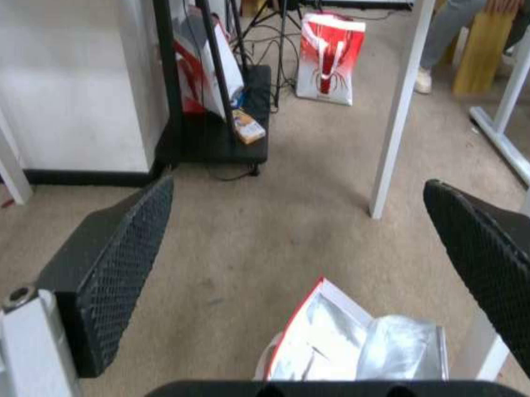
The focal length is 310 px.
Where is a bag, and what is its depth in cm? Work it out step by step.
Position in the image: (332, 37)
Opposite edges: (300, 52), (355, 62)
Apparent size = sqrt((355 - 300)**2 + (62 - 52)**2) = 56 px
Physical size ~ 26.7 cm
Distance = focal length * physical size / apparent size = 310 * 26.7 / 56 = 147.8 cm
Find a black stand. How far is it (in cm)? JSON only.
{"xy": [194, 138], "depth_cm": 117.3}
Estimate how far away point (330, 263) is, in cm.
90.9
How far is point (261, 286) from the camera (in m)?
0.85
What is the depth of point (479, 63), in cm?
164.8
